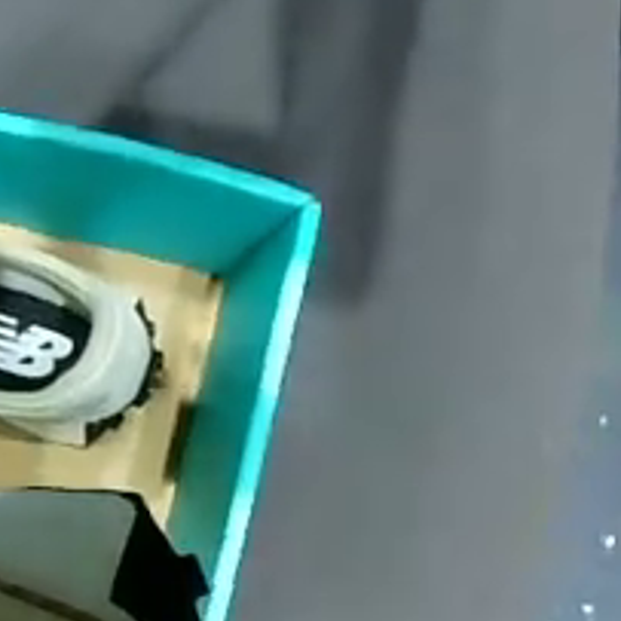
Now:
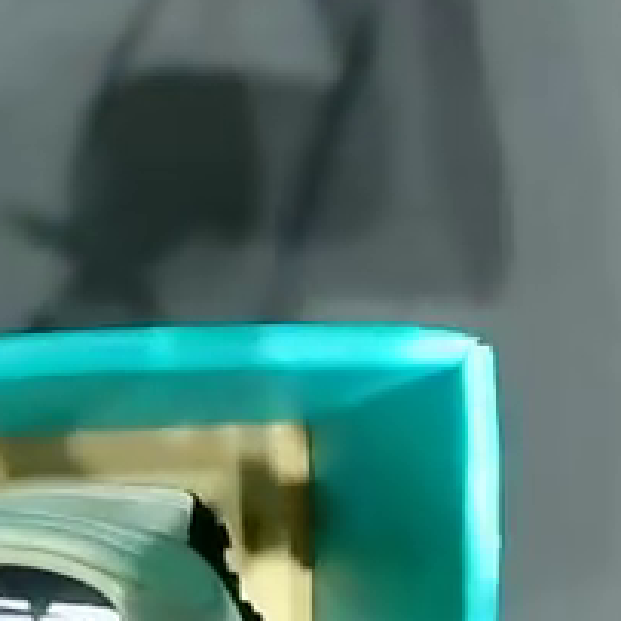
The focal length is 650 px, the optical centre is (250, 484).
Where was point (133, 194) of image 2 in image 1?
[159, 109]
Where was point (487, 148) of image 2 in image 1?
[410, 147]
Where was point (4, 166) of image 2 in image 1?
[82, 67]
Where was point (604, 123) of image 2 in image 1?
[511, 155]
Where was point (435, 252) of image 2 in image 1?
[348, 202]
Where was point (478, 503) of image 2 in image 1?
[294, 274]
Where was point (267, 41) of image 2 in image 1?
[280, 37]
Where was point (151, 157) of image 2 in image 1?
[178, 90]
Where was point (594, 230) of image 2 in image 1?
[476, 223]
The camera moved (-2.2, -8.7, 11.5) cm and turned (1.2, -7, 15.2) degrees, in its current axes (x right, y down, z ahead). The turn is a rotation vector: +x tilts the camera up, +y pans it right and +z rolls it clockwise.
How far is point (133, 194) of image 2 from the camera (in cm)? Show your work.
In image 1: (159, 109)
Lens distortion: too large to triangulate
Depth ≈ 24.8 cm
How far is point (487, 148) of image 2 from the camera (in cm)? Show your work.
In image 1: (410, 147)
Lens distortion: too large to triangulate
Depth ≈ 26.9 cm
